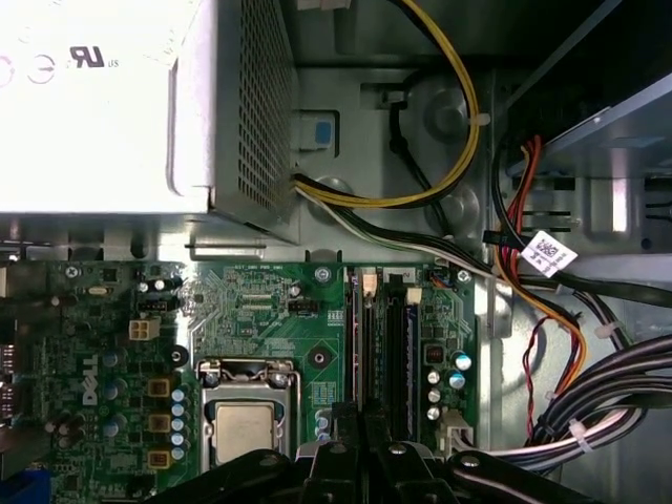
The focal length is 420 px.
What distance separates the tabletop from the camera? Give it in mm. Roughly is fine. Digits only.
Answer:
No tabletop in this image
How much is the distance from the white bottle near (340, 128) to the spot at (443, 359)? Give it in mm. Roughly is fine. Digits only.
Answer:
White bottle not visible
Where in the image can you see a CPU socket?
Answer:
(244, 431)
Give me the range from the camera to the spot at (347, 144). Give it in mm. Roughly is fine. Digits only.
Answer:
227
